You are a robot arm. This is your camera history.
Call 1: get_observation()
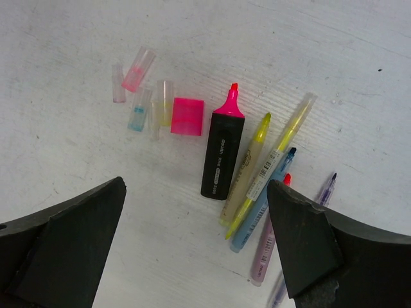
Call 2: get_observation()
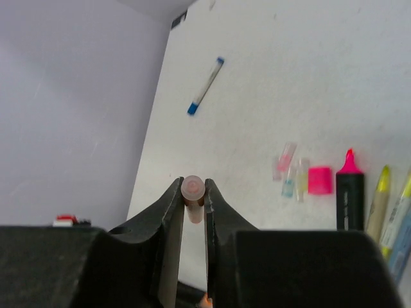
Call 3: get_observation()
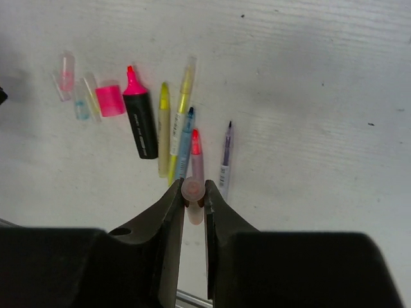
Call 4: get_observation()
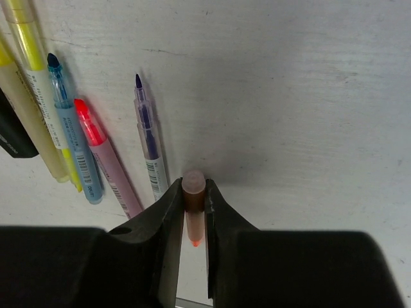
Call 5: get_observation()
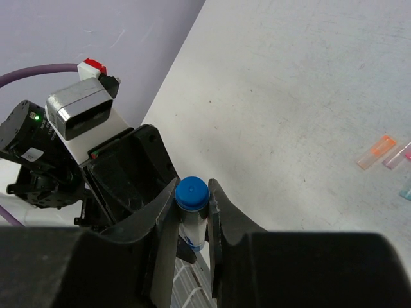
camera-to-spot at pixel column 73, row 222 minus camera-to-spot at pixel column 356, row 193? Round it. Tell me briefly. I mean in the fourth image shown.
Just about 9 cm.
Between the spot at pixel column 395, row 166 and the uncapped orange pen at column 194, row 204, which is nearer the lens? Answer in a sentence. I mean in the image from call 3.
It's the uncapped orange pen at column 194, row 204.
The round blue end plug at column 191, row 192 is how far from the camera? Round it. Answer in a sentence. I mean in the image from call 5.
I'd say 11 cm.
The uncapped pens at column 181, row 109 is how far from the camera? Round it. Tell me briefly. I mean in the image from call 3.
Close to 25 cm.
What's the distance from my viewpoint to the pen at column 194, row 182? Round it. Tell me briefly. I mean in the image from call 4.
Maybe 13 cm.
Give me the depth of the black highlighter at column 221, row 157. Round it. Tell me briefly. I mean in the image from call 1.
21 cm from the camera.
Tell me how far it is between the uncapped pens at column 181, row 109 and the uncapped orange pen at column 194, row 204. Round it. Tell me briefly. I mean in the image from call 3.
Roughly 14 cm.
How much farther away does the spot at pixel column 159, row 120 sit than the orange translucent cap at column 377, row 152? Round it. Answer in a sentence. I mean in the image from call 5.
It's 40 cm farther away.
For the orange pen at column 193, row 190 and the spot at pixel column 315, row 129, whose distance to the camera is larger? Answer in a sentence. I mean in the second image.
I'd go with the spot at pixel column 315, row 129.
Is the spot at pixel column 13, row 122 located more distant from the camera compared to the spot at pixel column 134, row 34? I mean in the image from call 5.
no
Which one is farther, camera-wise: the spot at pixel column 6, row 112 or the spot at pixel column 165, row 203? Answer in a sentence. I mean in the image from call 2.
That's the spot at pixel column 6, row 112.
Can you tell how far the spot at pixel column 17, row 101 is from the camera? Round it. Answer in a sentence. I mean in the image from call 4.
I'd estimate 13 cm.
